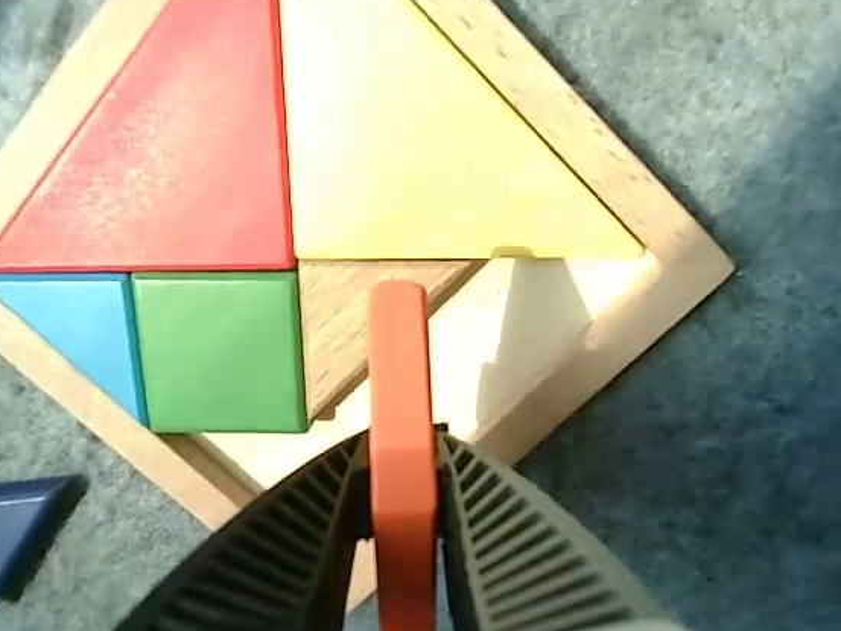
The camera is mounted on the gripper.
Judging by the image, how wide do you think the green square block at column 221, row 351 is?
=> Around 1.4 inches
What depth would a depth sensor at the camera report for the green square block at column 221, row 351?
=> Around 5.7 inches
